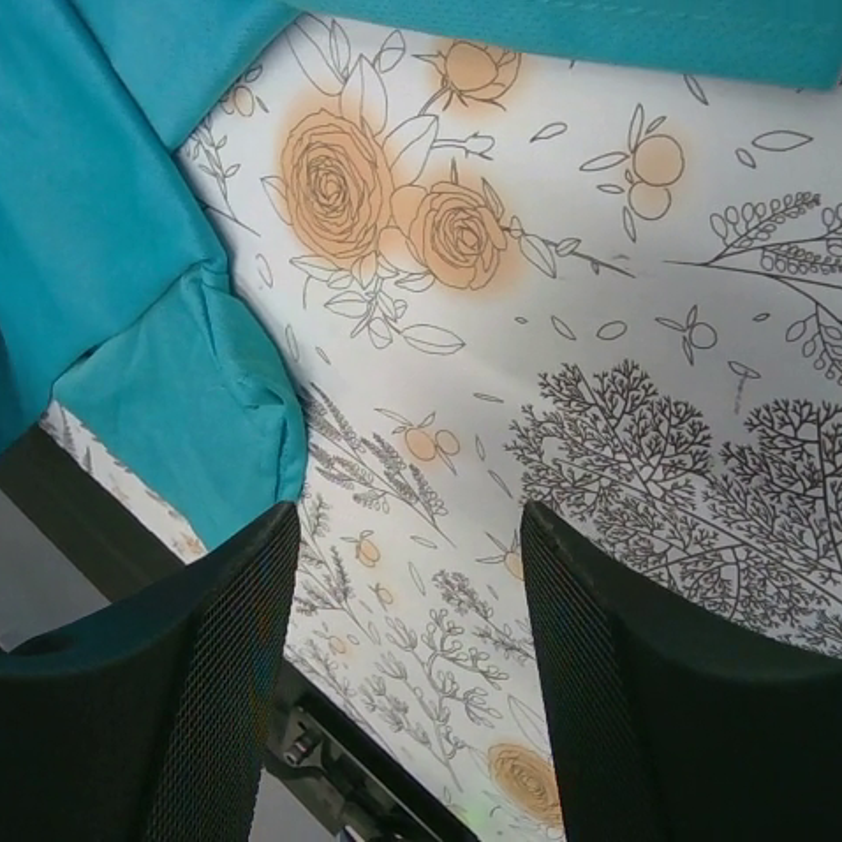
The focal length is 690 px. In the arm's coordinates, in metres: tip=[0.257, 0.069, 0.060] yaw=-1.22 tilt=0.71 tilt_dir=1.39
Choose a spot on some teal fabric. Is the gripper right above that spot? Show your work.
Teal fabric: pixel (791, 41)
Where the gripper would land: (523, 421)
Gap right in the image ≈ 0.046 m
Gap up in the image ≈ 0.090 m
Image right, in the arm's axes = (cos(yaw), sin(yaw)) = (cos(-1.22), sin(-1.22)) = (0.344, -0.939)
Image up, in the arm's axes = (-sin(yaw), cos(yaw)) = (0.939, 0.344)
Move = gap right · image right + gap up · image up = 0.046 · (0.344, -0.939) + 0.090 · (0.939, 0.344) = (0.100, -0.012) m
Goal = tip + move = (0.257, 0.069) + (0.100, -0.012) = (0.357, 0.057) m
Distance to move = √(0.100² + (-0.012)²) = 0.101 m
Lined up (within 0.02 m)? 0.101 ≥ 0.02, so no
